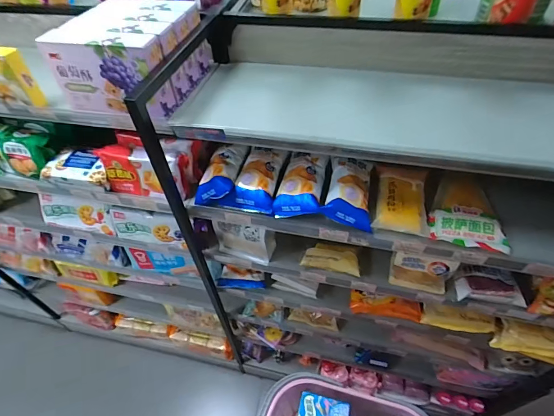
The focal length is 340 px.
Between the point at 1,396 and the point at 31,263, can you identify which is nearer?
the point at 31,263

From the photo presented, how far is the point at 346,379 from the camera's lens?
1392 mm

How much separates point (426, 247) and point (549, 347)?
0.50m

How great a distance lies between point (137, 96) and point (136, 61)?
72 millimetres

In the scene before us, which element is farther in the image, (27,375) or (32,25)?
(27,375)

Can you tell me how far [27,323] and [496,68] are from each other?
206.8 centimetres

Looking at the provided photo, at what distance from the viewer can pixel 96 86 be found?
1.978 ft

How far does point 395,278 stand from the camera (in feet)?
2.59

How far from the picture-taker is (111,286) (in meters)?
1.23

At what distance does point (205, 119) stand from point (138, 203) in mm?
242

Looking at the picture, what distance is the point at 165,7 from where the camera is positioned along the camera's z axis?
0.66 meters

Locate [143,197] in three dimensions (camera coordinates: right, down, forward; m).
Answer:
(-0.287, -0.022, 0.735)

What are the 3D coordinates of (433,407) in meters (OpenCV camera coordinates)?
(0.644, 0.824, 1.403)

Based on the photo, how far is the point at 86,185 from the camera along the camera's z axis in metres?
0.75

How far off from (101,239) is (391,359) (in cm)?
103.6

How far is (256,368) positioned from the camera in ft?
5.08

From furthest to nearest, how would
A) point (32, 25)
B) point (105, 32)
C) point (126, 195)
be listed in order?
point (32, 25) → point (126, 195) → point (105, 32)

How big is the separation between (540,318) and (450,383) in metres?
0.61

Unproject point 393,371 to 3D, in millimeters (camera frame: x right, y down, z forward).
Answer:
(424, 592, 1236)

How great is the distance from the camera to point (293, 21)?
2.377 ft

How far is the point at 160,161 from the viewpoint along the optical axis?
1.983ft

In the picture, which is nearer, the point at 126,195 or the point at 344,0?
the point at 344,0

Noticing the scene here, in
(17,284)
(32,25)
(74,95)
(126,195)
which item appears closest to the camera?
(74,95)
